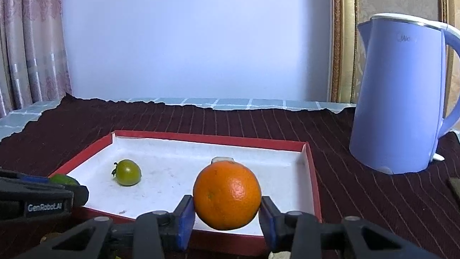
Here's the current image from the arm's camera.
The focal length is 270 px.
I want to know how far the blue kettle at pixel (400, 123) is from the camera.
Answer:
About 315 millimeters.
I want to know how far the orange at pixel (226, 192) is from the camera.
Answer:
About 125 millimeters.
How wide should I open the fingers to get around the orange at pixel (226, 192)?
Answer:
I'd put it at 34 millimeters.
